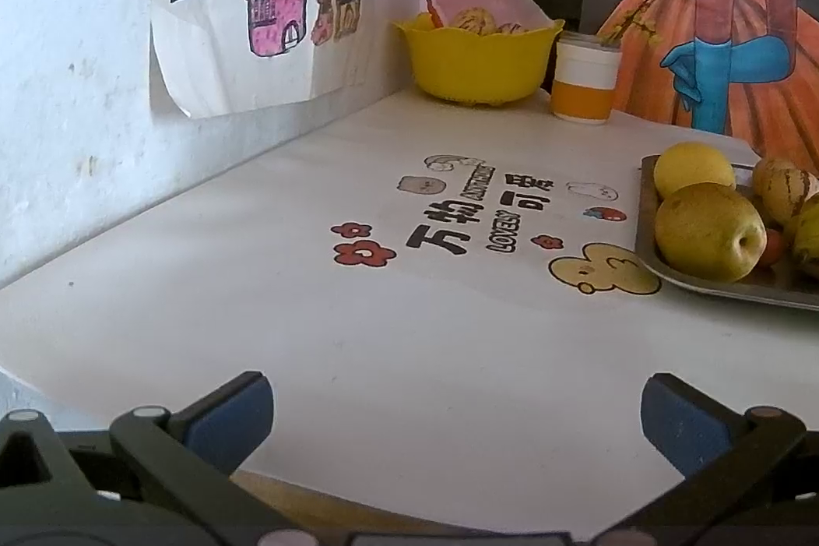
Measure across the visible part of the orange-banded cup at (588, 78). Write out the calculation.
Real size: about 7.5 cm
Edges: (554, 73), (616, 83)
Size in pixels = sqrt((616 - 554)^2 + (83 - 73)^2) = 63 px
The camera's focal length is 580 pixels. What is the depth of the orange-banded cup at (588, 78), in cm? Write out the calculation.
Depth = focal length * real size / size in pixels = 580 * 7.5 / 63 = 69.0 cm
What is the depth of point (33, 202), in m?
0.21
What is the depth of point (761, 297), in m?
0.25
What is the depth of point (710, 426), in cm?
9.9
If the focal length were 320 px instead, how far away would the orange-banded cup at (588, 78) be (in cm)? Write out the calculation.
Depth = focal length * real size / size in pixels = 320 * 7.5 / 63 = 38.1 cm
